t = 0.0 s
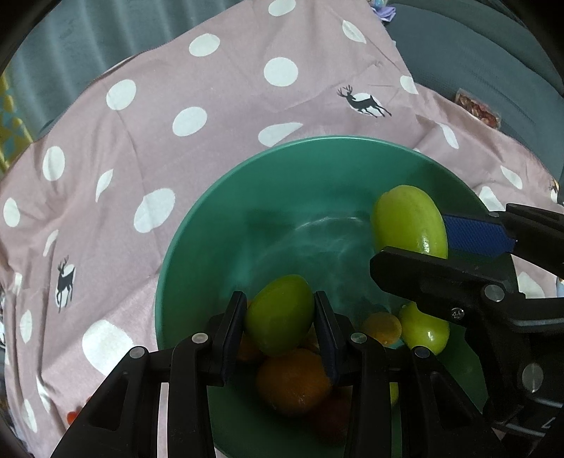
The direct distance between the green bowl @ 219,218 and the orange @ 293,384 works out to 10.9 centimetres.
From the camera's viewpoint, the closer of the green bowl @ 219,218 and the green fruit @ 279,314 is the green fruit.
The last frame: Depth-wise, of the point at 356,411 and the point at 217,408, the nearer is the point at 356,411.
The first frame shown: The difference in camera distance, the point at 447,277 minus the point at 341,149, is -9.2 centimetres.
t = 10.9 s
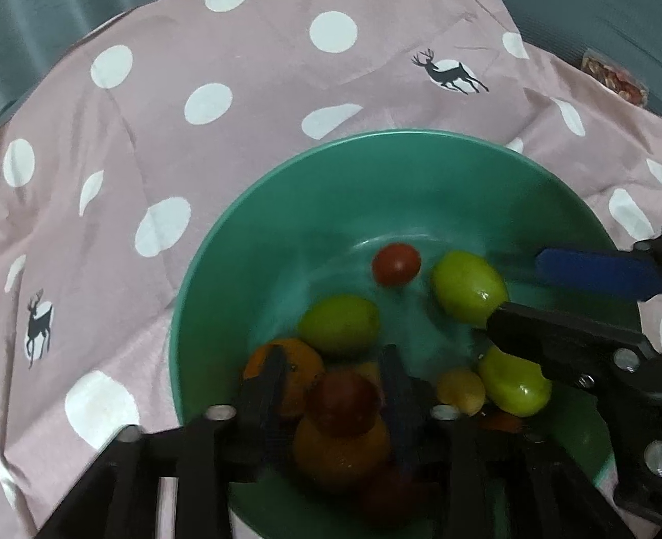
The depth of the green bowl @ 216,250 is 14.6 centimetres.
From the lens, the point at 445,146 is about 15.8 centimetres away.
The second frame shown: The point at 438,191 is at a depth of 18.0 centimetres.
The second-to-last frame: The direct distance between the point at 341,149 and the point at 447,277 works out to 12.1 centimetres.
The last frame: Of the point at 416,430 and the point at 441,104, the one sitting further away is the point at 441,104.
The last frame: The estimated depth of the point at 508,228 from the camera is 16.8 centimetres.
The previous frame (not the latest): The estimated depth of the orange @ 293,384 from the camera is 9.6 centimetres.
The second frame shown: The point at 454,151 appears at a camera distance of 15.8 centimetres.
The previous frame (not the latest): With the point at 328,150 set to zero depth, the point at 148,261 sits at 5.4 centimetres.
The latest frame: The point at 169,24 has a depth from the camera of 31.3 centimetres.
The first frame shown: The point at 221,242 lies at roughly 14.5 centimetres from the camera.
